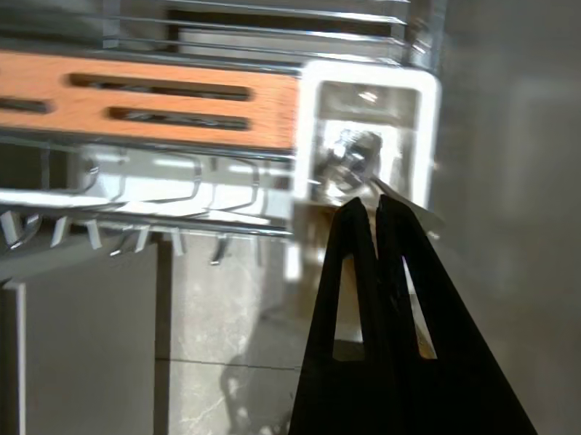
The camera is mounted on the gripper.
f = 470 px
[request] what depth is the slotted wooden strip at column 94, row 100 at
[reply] It's about 341 millimeters away.
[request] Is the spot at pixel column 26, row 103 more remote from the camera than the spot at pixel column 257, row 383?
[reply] No
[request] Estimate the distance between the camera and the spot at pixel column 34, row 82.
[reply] Maybe 341 millimeters.
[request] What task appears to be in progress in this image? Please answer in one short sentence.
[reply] The gripper appears to be handling an item at the white-rimmed container on the rack.
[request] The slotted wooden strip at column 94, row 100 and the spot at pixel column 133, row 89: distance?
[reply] I get 28 millimeters.
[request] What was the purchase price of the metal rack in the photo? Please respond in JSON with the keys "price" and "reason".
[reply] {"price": null, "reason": "The purchase price cannot be determined from the photo."}
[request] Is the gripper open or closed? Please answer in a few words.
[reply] Closed, or very nearly so.
